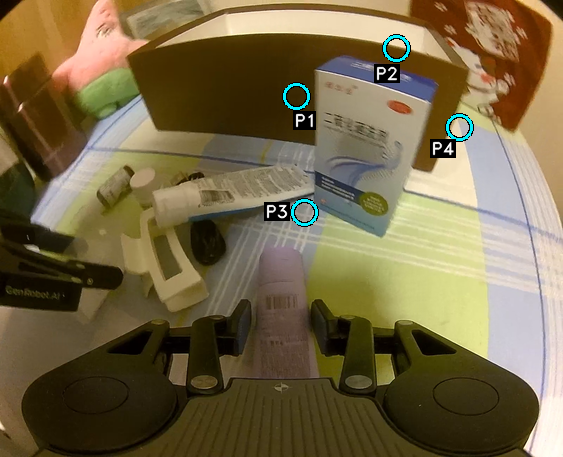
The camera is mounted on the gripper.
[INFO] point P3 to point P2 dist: 153 mm
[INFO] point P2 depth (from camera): 139 mm
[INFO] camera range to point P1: 209 mm
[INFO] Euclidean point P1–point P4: 238 mm
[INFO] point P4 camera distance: 270 mm
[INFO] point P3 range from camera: 214 mm
